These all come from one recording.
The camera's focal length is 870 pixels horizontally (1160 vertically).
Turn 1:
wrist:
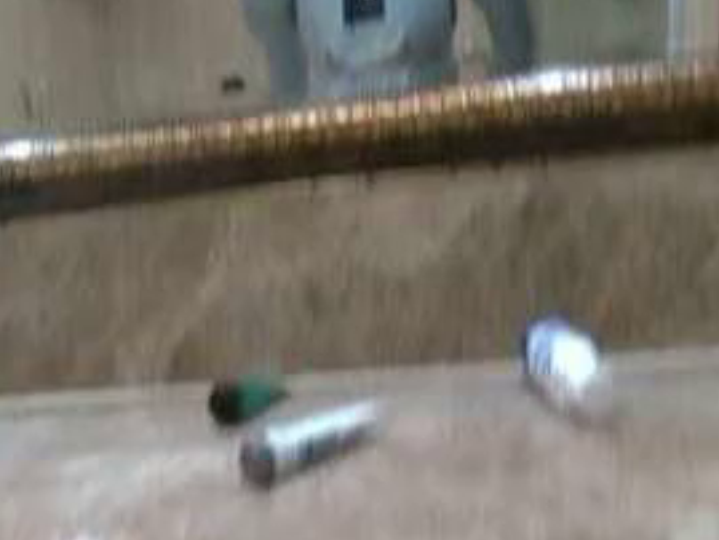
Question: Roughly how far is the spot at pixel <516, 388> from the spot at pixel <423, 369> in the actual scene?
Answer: 10.9 centimeters

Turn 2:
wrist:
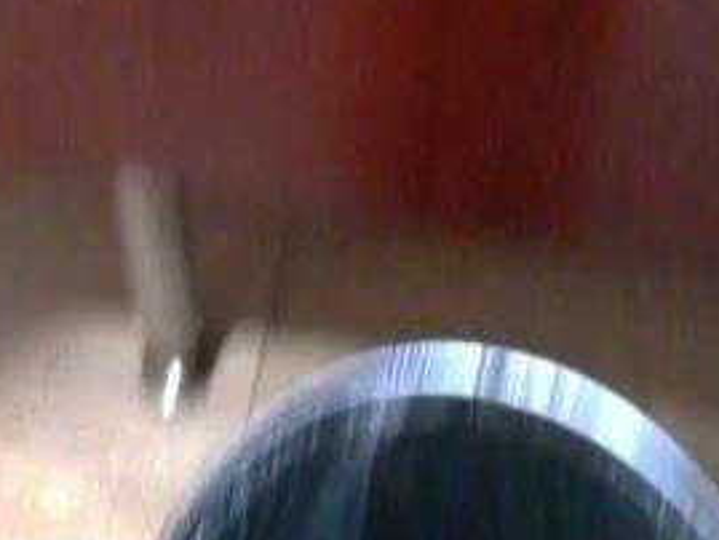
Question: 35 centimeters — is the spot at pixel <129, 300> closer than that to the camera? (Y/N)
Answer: N

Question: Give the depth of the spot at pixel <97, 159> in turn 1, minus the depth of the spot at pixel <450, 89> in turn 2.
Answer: 33.4 centimeters

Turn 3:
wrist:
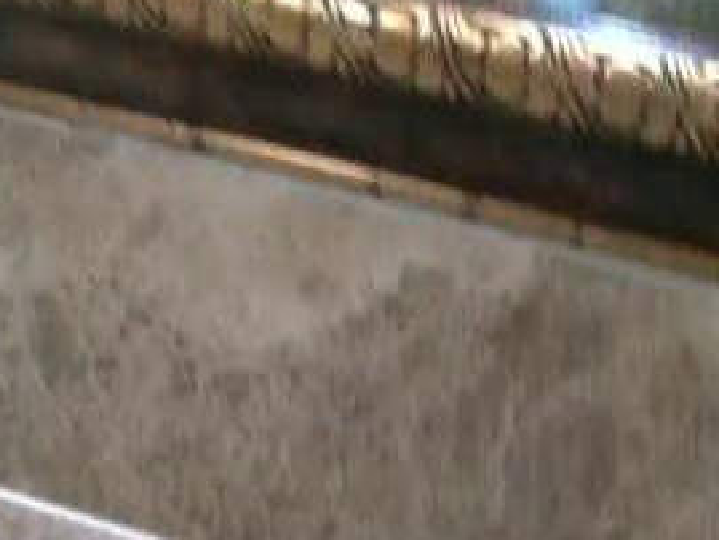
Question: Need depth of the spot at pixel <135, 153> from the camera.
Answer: 34.9 centimeters

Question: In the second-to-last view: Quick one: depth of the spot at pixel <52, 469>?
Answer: 66.5 centimeters

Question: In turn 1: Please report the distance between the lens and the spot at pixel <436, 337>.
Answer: 76.3 centimeters

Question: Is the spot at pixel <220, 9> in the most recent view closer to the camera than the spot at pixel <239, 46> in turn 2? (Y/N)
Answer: Y

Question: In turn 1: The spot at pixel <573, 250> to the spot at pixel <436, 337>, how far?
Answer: 12.7 centimeters

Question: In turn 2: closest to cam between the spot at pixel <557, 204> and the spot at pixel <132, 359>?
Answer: The spot at pixel <557, 204>

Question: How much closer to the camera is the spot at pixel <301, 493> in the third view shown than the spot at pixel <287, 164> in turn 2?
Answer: 14.8 centimeters

